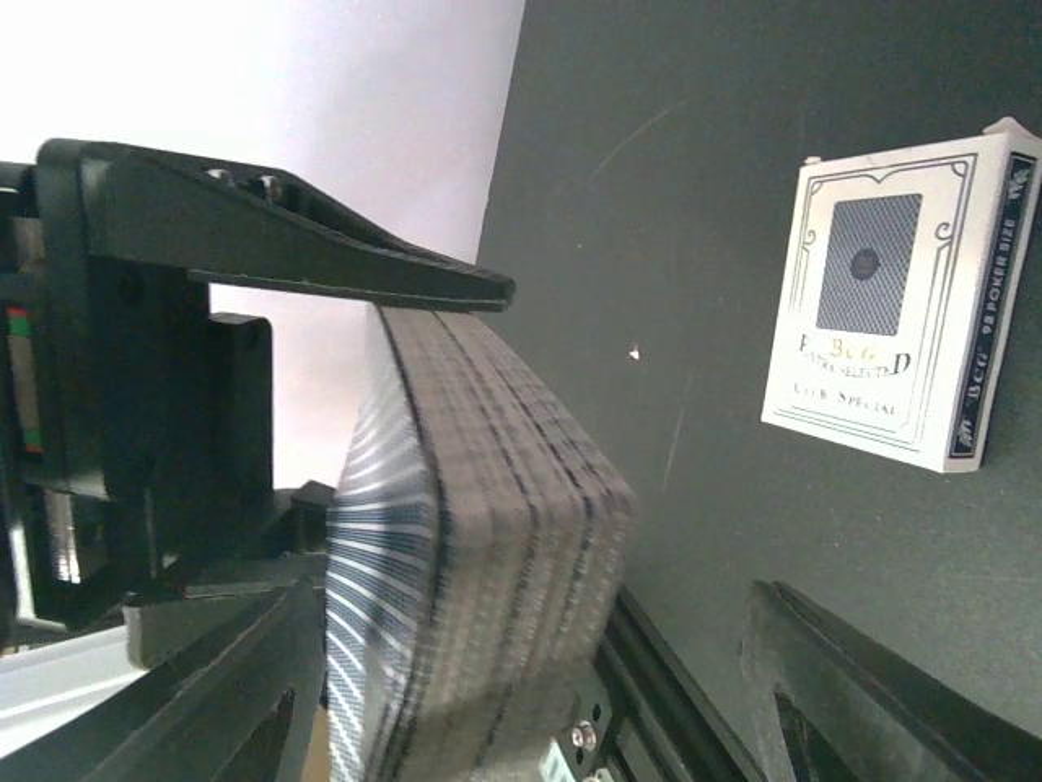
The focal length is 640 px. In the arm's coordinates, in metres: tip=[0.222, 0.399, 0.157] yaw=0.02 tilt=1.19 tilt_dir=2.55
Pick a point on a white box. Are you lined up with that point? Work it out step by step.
White box: at (909, 237)
Spot straight below the gripper: right of the picture
Error right in the picture ≈ -0.021 m
Error up in the picture ≈ 0.086 m
Picture right, in the arm's axes = (cos(yaw), sin(yaw)) = (cos(0.02), sin(0.02)) = (1.000, 0.020)
Picture up, in the arm's axes = (-sin(yaw), cos(yaw)) = (-0.020, 1.000)
Move = error right × picture right + error up × picture up = -0.021 × (1.000, 0.020) + 0.086 × (-0.020, 1.000) = (-0.023, 0.086) m
New position = tip + move = (0.222, 0.399) + (-0.023, 0.086) = (0.199, 0.485) m
Distance to move = √((-0.023)² + 0.086²) = 0.089 m
Lined up (within 0.02 m)? 0.089 ≥ 0.02, so no
